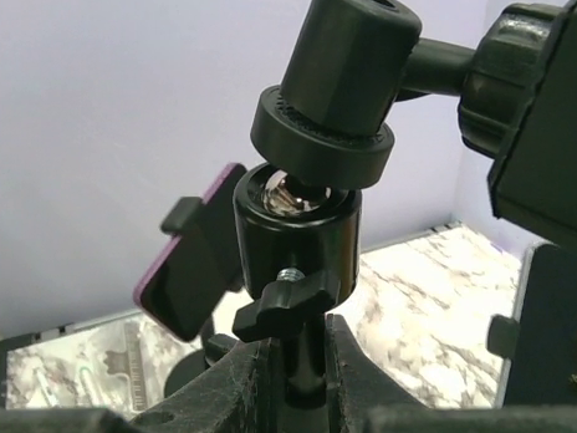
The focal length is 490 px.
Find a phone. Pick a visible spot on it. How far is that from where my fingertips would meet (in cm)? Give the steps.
Where the fingertips would meet: pixel (304, 326), depth ≈ 14.9 cm
Phone: pixel (197, 268), depth ≈ 38.9 cm
Forward = object depth − fingertip depth = 38.9 − 14.9 = 24.0 cm
Right of the fingertips ≈ -9.5 cm
Down from the fingertips ≈ -1.5 cm
Total distance = √(forward² + right² + down²) = √(24.0² + (-9.5)² + (-1.5)²) = 25.9 cm
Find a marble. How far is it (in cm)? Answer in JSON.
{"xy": [428, 295], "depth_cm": 69.1}
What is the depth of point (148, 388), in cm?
54.3
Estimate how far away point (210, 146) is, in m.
0.629
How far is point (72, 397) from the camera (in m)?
0.533
